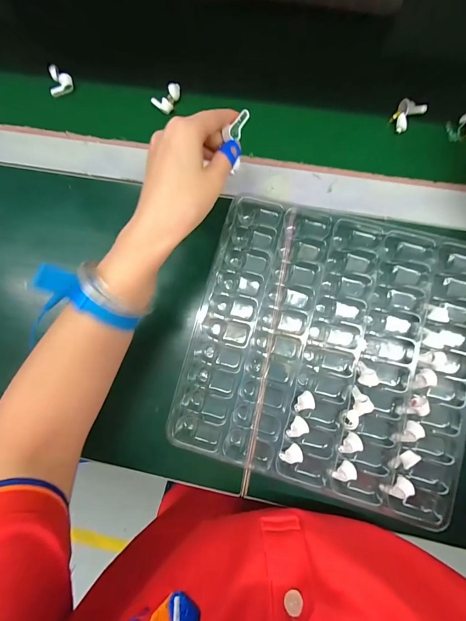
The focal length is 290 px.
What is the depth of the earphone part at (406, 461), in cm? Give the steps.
Edges: (390, 468), (414, 452)
Actual size: about 2.5 cm
Size in the image = sqrt((414 - 390)^2 + (468 - 452)^2) = 29 px
Distance from the camera = focal length * actual size / size in the image = 290 * 2.5 / 29 = 25.0 cm
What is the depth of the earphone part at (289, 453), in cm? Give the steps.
Edges: (278, 454), (302, 454)
Actual size: about 2.2 cm
Size in the image = 302 - 278 = 24 px
Distance from the camera = focal length * actual size / size in the image = 290 * 2.2 / 24 = 26.6 cm
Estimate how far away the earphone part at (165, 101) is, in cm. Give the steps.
Edges: (179, 84), (155, 108)
Actual size: about 3.9 cm
Size in the image = sqrt((179 - 155)^2 + (108 - 84)^2) = 34 px
Distance from the camera = focal length * actual size / size in the image = 290 * 3.9 / 34 = 33.3 cm
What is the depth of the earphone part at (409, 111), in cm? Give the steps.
Edges: (395, 132), (426, 104)
Actual size: about 4.6 cm
Size in the image = sqrt((426 - 395)^2 + (132 - 104)^2) = 42 px
Distance from the camera = focal length * actual size / size in the image = 290 * 4.6 / 42 = 31.8 cm
